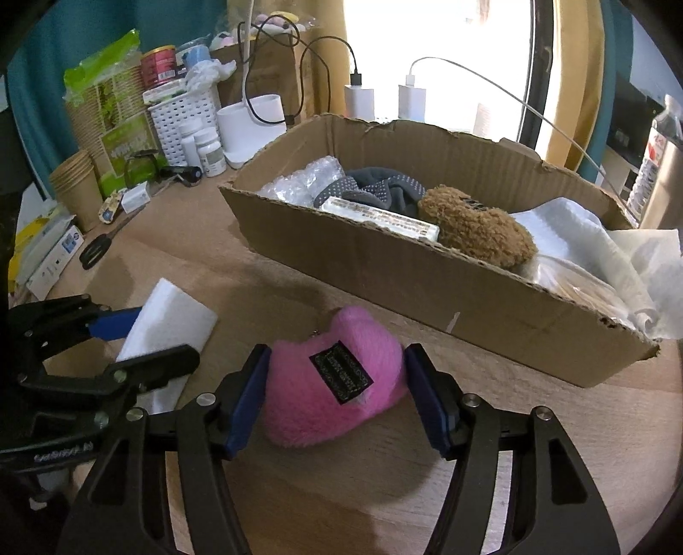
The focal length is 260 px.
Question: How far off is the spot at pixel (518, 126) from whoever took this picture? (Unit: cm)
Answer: About 80.8 cm from the camera.

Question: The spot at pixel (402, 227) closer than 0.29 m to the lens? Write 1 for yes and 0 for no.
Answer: 1

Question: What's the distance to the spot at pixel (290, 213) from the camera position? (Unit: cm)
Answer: That's 11.7 cm.

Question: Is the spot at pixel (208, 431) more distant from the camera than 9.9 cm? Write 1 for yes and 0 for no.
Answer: 0

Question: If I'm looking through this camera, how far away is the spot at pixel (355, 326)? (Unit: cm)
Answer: Roughly 11.7 cm.

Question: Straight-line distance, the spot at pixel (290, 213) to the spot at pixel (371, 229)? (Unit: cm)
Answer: My estimate is 4.2 cm.

